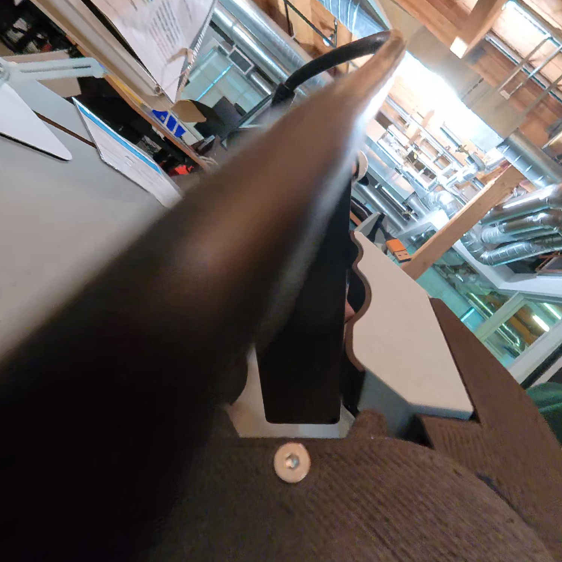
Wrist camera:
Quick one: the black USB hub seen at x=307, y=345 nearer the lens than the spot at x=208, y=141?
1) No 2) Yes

2

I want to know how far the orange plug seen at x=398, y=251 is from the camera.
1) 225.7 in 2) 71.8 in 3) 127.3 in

2

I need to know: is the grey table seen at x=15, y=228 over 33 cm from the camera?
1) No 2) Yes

1

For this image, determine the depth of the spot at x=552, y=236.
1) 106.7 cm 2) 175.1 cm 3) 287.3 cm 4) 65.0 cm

3

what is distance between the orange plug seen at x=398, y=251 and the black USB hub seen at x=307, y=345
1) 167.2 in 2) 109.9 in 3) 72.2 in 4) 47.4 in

3

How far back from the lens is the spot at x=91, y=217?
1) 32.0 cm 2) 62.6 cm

1

